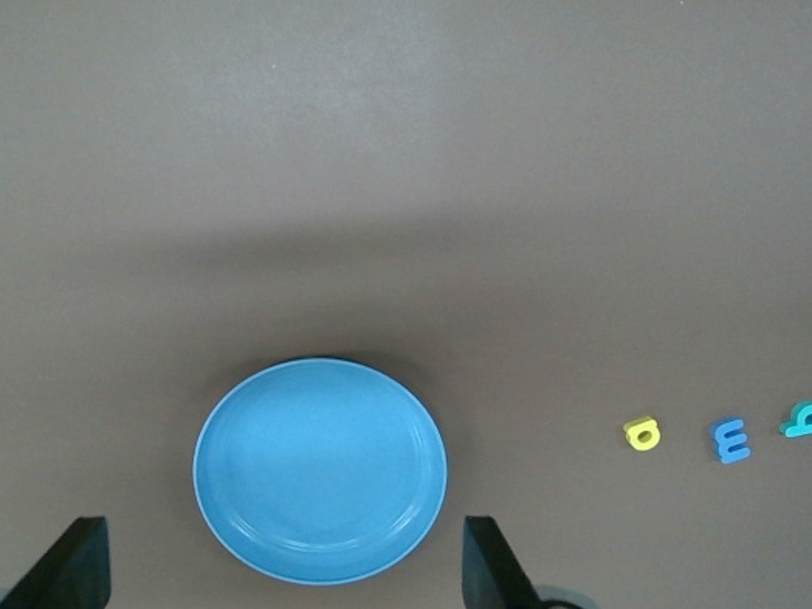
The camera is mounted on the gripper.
Tell me if the blue plate would slide into a 10 centimeters opening without touching the sides. Reply YES or NO. -> NO.
How far is the blue plate from where the picture was taken? -> Approximately 48.7 centimeters.
